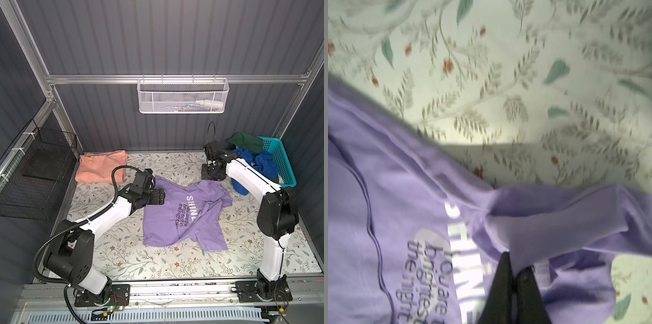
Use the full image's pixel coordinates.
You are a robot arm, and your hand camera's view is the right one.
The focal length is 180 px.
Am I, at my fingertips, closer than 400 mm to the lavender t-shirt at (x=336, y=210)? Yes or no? Yes
